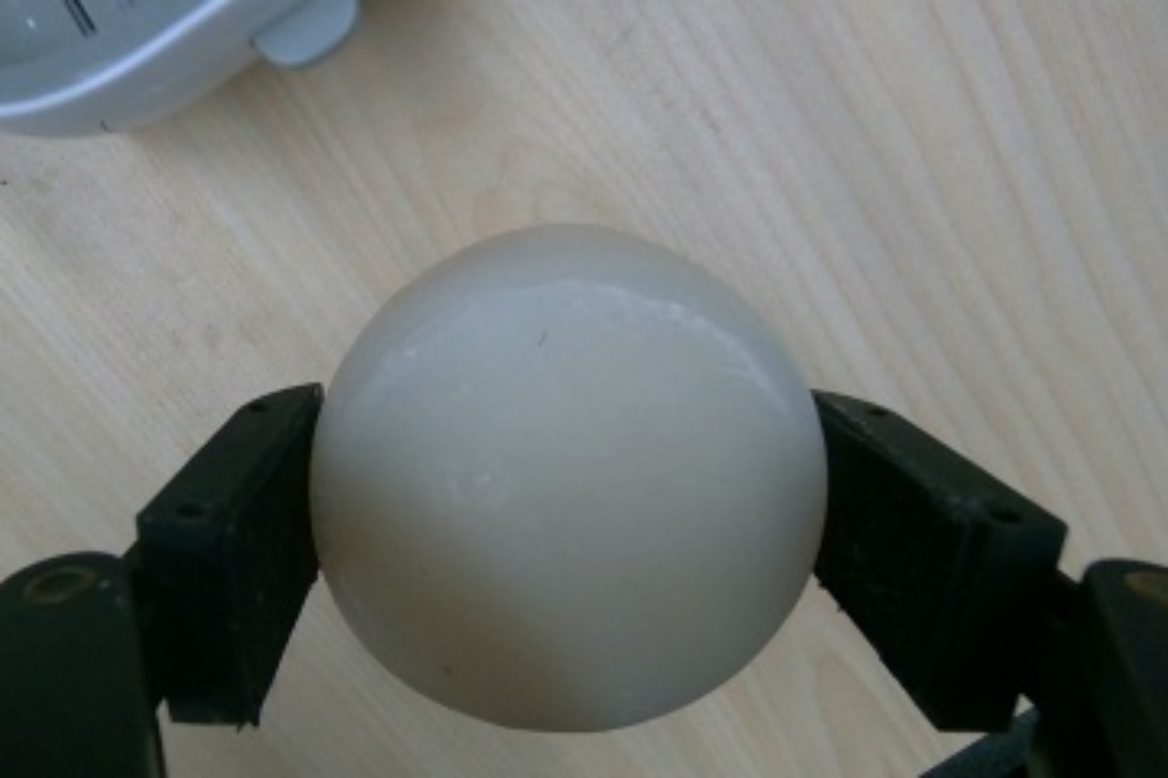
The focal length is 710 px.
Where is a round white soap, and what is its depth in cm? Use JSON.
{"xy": [569, 461], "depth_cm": 7.8}
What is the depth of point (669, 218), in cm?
17.8
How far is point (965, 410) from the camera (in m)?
0.196
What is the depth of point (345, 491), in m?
0.082
